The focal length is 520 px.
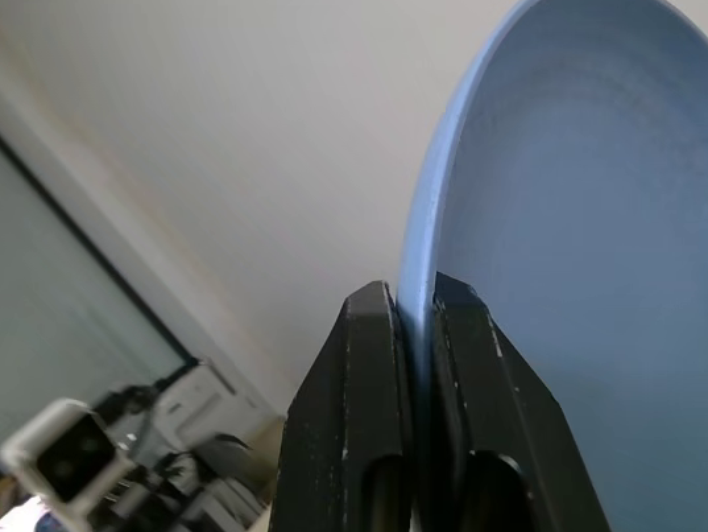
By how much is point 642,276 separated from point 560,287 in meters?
0.043

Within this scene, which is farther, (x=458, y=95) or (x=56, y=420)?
(x=56, y=420)

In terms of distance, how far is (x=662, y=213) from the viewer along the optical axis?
17.0 centimetres

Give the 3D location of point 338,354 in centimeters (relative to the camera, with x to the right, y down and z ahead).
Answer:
(-0.2, 1.2, 7.2)

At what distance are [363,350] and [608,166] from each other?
119mm

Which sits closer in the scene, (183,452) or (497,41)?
(497,41)

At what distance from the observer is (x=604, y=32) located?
139 mm

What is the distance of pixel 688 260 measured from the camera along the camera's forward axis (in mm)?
176

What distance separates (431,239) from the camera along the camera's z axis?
8.0 cm

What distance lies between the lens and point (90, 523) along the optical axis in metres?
0.275

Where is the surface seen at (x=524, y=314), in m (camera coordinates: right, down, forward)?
(0.042, 0.012, 0.130)

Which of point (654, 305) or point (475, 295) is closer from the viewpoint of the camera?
point (475, 295)

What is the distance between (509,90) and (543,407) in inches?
3.33

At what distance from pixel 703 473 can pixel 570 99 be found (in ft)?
0.399

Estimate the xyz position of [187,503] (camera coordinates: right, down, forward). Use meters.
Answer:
(-0.096, 0.137, 0.301)

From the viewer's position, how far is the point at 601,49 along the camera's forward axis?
143 mm

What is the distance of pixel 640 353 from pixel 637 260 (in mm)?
28

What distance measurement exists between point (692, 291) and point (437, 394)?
0.147m

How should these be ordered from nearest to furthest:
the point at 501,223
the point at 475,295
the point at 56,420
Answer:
the point at 475,295 → the point at 501,223 → the point at 56,420

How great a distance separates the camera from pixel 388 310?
76mm

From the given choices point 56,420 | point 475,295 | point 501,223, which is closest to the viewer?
point 475,295

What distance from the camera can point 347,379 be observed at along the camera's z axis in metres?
0.067

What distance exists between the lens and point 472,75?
0.092m
